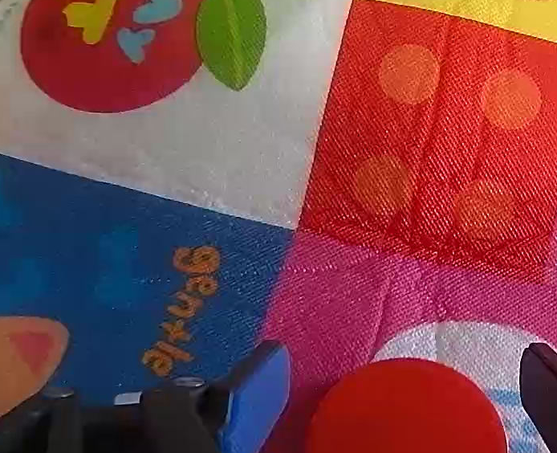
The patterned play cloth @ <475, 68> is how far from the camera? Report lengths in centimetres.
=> 21.5 cm
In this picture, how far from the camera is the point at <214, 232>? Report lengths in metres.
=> 0.237 m
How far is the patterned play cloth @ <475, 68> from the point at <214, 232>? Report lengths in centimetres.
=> 12.0 cm
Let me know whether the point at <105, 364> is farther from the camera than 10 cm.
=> Yep
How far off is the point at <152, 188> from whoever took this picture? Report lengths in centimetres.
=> 24.7 cm
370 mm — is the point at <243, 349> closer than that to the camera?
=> Yep
